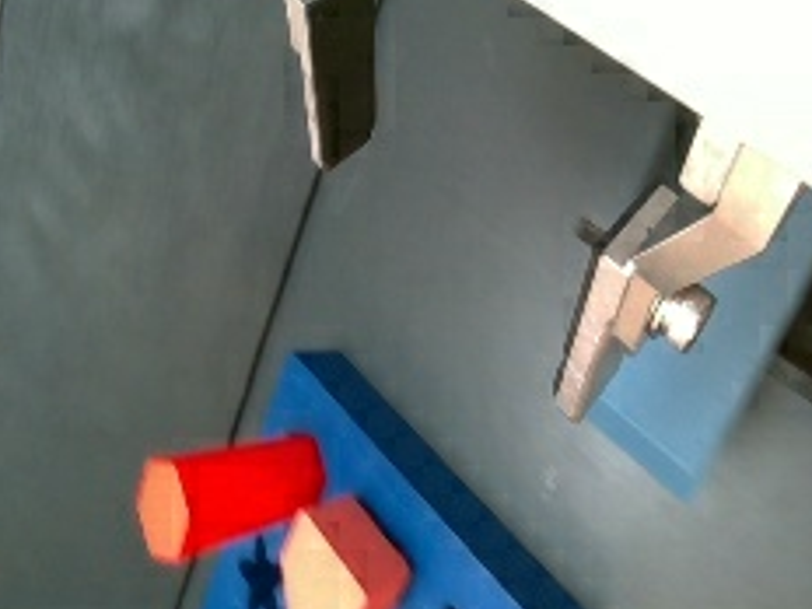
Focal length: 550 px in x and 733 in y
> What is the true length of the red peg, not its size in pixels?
~10.6 centimetres
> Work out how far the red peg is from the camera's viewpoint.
~27.0 centimetres
